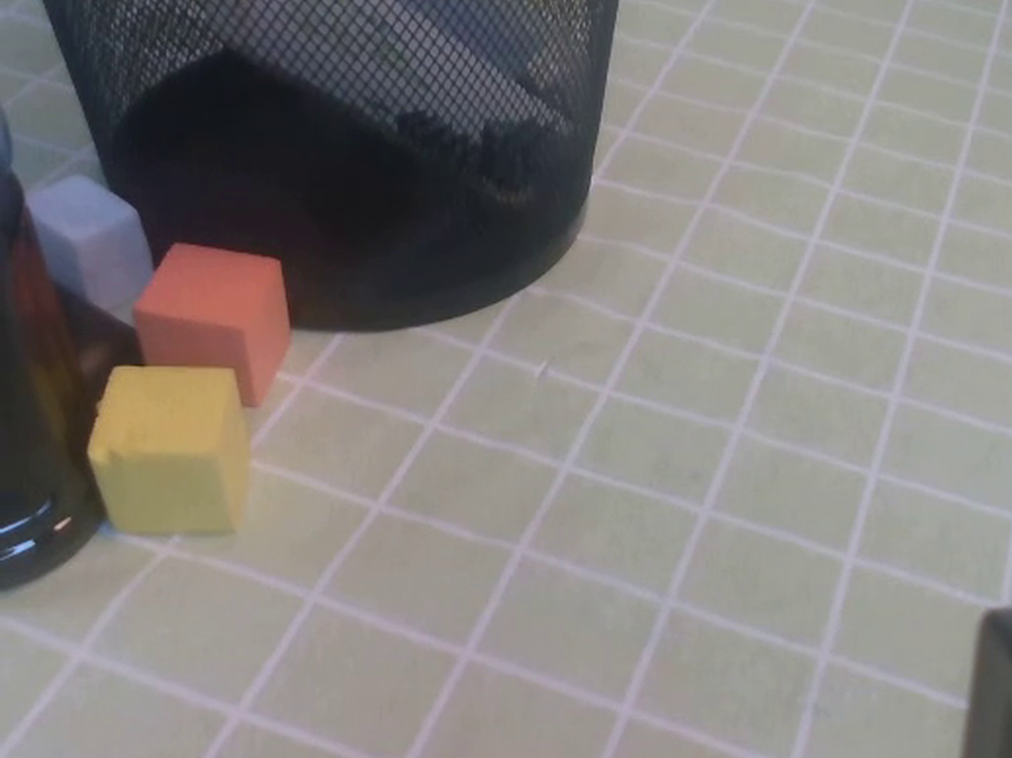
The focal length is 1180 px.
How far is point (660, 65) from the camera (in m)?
0.591
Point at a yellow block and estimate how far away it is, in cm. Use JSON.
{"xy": [171, 447], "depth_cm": 34.2}
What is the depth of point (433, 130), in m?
0.399
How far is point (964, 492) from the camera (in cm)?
41.3
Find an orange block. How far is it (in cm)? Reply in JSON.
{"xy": [212, 322], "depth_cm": 38.0}
